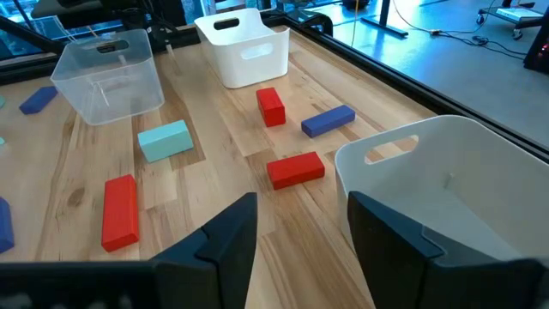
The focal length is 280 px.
To move the view from the teal block located at (165, 141) over to the red block located at (300, 168), should the camera pan right or left? -> Right.
If a gripper meant to grasp the leftmost of the red block located at (300, 168) or the teal block located at (165, 141) in the image slipped onto the other one, which did it end up grasping? -> The red block.
